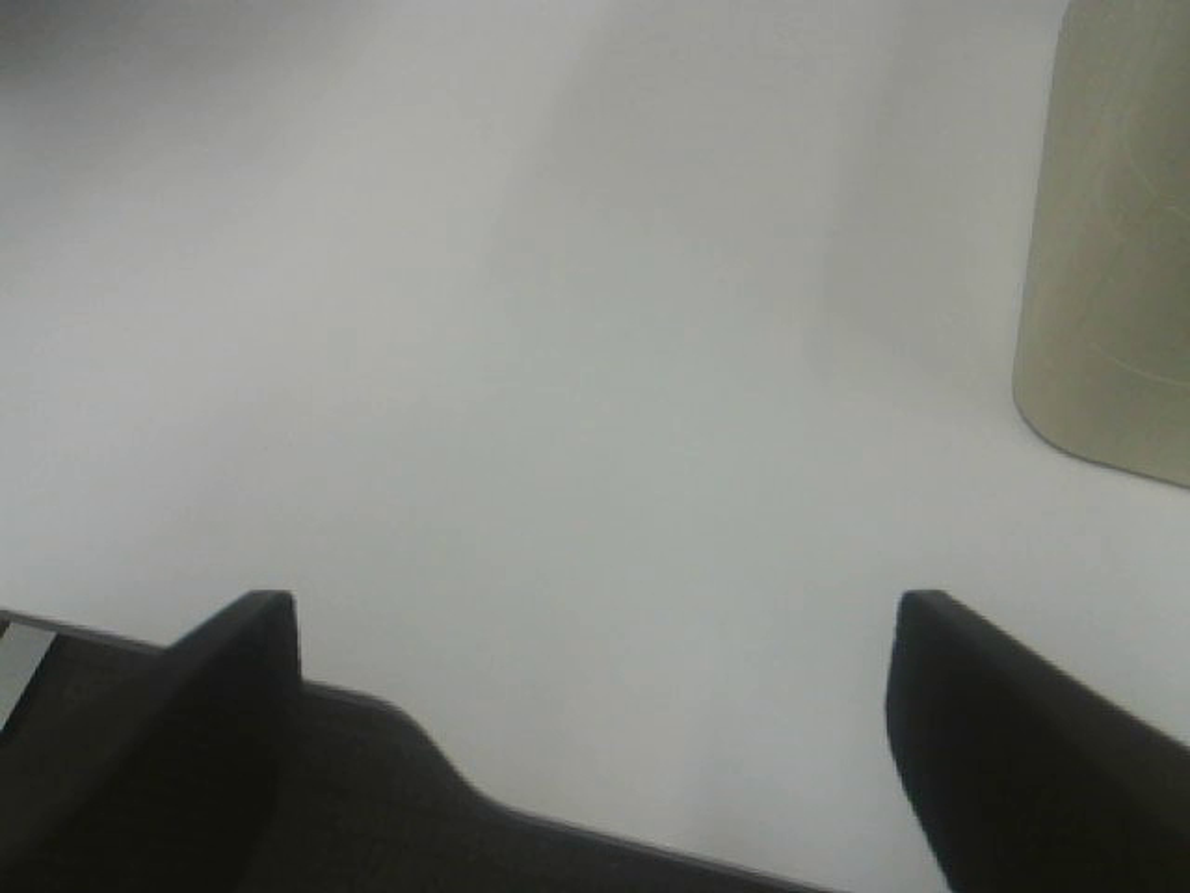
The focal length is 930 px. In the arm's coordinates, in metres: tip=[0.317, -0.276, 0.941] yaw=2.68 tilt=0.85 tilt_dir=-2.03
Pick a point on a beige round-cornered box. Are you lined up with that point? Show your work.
Beige round-cornered box: pixel (1116, 242)
Going straight down, the gripper lands at: (584, 813)
Error right in the image ≈ 0.173 m
Error up in the image ≈ 0.162 m
Image right, in the arm's axes = (cos(yaw), sin(yaw)) = (cos(2.68), sin(2.68)) = (-0.895, 0.445)
Image up, in the arm's axes = (-sin(yaw), cos(yaw)) = (-0.445, -0.895)
Move = error right * image right + error up * image up = 0.173 * (-0.895, 0.445) + 0.162 * (-0.445, -0.895) = (-0.227, -0.068) m
Goal = tip + move = (0.317, -0.276) + (-0.227, -0.068) = (0.090, -0.344) m
Length of the move = sqrt((-0.227)^2 + (-0.068)^2) = 0.237 m
Lined up (within 0.02 m)? 0.237 >= 0.02, so no
